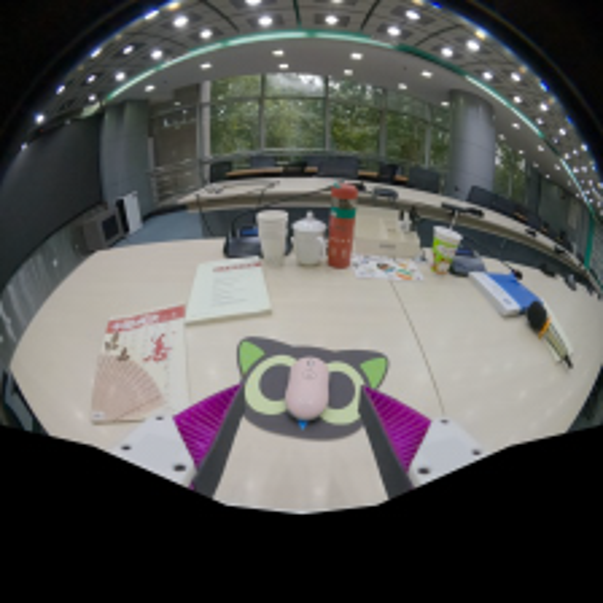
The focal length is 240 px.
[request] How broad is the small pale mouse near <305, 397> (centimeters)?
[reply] 5.0
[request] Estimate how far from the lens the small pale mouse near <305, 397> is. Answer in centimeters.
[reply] 28.3
